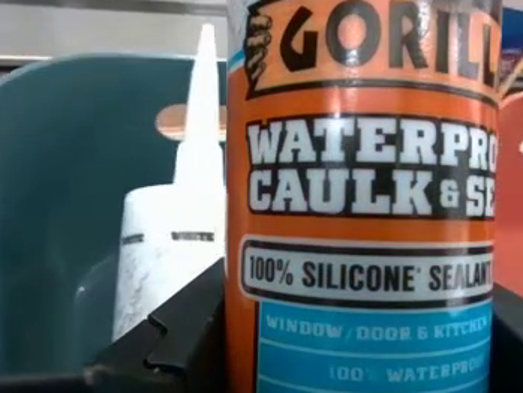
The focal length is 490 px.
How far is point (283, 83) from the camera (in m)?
0.067
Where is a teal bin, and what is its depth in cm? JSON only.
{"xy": [12, 168], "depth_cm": 17.2}
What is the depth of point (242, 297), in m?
0.072
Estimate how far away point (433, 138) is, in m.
0.065
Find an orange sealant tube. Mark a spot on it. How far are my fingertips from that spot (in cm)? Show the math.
Where the fingertips would meet: pixel (359, 288), depth ≈ 11.0 cm
Orange sealant tube: pixel (364, 65), depth ≈ 6.4 cm
Forward = object depth − fingertip depth = 6.4 − 11.0 = -4.6 cm
Right of the fingertips ≈ -0.3 cm
Down from the fingertips ≈ -3.7 cm
Distance = √(forward² + right² + down²) = √((-4.6)² + (-0.3)² + (-3.7)²) = 5.9 cm
